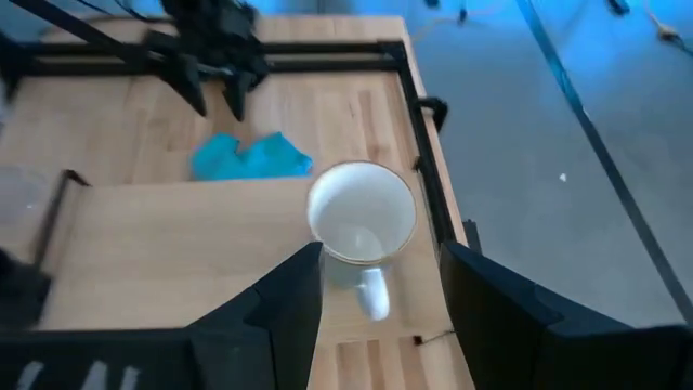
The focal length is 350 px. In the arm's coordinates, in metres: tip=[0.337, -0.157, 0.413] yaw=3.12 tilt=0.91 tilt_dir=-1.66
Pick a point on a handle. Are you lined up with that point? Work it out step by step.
Handle: at (379, 296)
Where the gripper would land if lowered straight down: (329, 375)
Error right in the image ≈ 0.029 m
Error up in the image ≈ 0.039 m
Image right, in the arm's axes = (cos(yaw), sin(yaw)) = (cos(3.12), sin(3.12)) = (-1.000, 0.022)
Image up, in the arm's axes = (-sin(yaw), cos(yaw)) = (-0.022, -1.000)
Move = error right × image right + error up × image up = 0.029 × (-1.000, 0.022) + 0.039 × (-0.022, -1.000) = (-0.030, -0.038) m
New position = tip + move = (0.337, -0.157) + (-0.030, -0.038) = (0.307, -0.195) m
Distance to move = √((-0.030)² + (-0.038)²) = 0.048 m
Lined up (within 0.02 m)? 0.048 ≥ 0.02, so no
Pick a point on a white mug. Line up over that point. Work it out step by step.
White mug: at (362, 206)
Where the gripper would land if lowered straight down: (329, 375)
Error right in the image ≈ 0.013 m
Error up in the image ≈ 0.112 m
Image right, in the arm's axes = (cos(yaw), sin(yaw)) = (cos(3.12), sin(3.12)) = (-1.000, 0.022)
Image up, in the arm's axes = (-sin(yaw), cos(yaw)) = (-0.022, -1.000)
Move = error right × image right + error up × image up = 0.013 × (-1.000, 0.022) + 0.112 × (-0.022, -1.000) = (-0.015, -0.112) m
New position = tip + move = (0.337, -0.157) + (-0.015, -0.112) = (0.322, -0.269) m
Distance to move = √((-0.015)² + (-0.112)²) = 0.113 m
Lined up before moving (within 0.02 m)? 0.113 ≥ 0.02, so no
